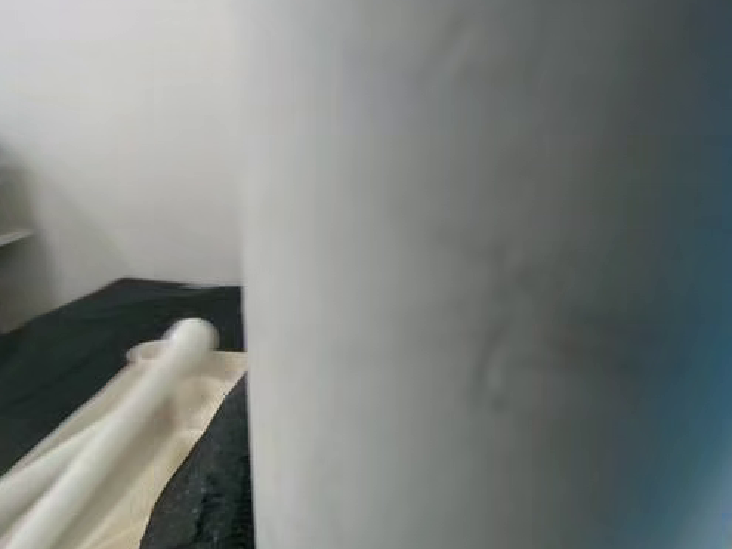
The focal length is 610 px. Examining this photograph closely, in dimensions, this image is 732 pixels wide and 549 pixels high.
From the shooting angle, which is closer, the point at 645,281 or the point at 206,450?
the point at 645,281

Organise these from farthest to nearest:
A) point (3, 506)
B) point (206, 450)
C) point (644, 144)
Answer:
point (3, 506) > point (206, 450) > point (644, 144)

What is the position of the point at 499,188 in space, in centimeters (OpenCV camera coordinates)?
(1.2, -0.8, 5.4)

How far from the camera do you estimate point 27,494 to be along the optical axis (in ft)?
1.621

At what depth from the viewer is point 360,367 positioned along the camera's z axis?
0.200ft

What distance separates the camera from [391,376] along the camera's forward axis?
6.1 centimetres

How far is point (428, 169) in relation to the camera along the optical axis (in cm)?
5.5

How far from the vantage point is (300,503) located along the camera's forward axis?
0.065 metres

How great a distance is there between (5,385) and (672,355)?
90.5cm

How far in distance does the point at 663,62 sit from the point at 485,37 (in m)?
0.014

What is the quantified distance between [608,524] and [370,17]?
5.2 cm

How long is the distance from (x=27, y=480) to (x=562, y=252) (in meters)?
0.578

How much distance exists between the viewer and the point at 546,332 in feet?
0.184

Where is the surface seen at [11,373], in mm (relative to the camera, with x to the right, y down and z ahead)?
(-495, 138, 809)

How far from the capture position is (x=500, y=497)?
6.0 cm

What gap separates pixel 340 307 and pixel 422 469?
1.8cm

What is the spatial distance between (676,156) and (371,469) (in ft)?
0.133

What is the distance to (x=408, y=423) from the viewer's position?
0.197 ft

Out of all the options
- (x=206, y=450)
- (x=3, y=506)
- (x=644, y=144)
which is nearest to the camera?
(x=644, y=144)

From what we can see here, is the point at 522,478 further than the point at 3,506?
No

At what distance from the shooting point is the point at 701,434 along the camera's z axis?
5.4 centimetres

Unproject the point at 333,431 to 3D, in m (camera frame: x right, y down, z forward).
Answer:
(-0.003, 0.016, 0.062)
